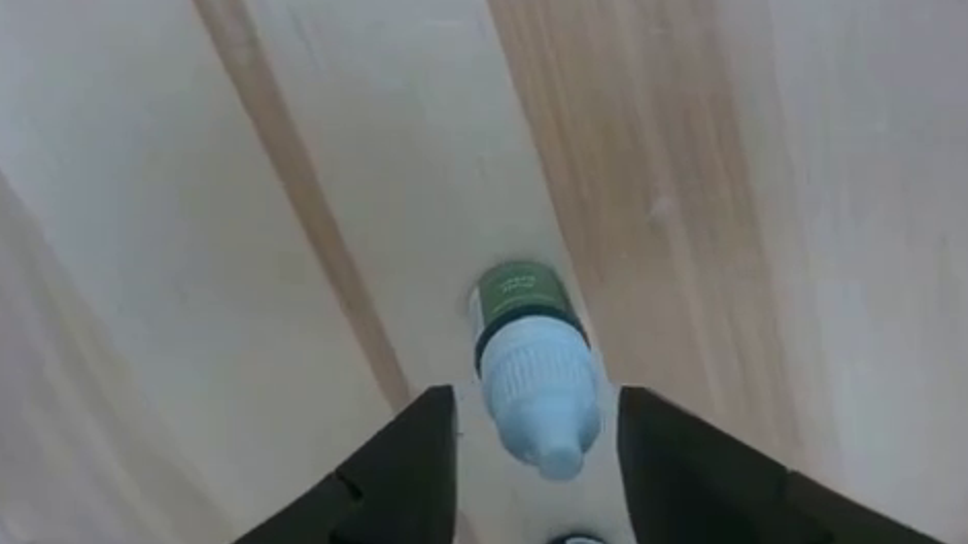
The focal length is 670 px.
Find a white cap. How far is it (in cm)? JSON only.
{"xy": [538, 363], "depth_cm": 10.5}
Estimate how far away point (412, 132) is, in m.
0.12
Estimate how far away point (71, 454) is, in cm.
14.2
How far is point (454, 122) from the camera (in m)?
0.12
